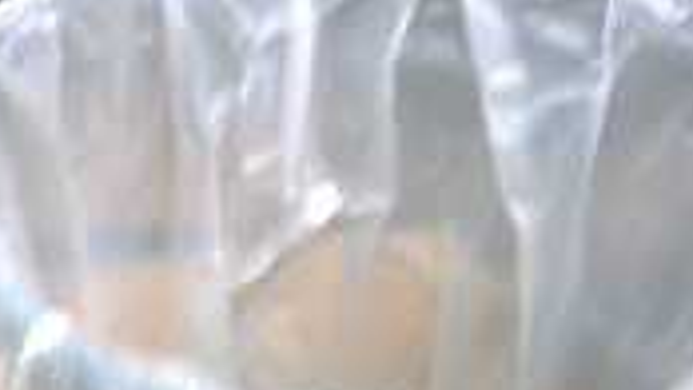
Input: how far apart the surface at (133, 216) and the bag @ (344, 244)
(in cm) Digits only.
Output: 8.5
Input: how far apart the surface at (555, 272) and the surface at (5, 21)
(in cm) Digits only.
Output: 20.5
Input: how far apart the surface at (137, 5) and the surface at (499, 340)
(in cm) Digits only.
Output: 18.4
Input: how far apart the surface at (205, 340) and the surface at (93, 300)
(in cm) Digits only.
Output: 5.5
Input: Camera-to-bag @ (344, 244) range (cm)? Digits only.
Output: 34.4
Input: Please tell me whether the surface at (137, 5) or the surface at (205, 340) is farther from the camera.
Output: surface at (205, 340)
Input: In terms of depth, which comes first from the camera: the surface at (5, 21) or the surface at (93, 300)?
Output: surface at (5, 21)
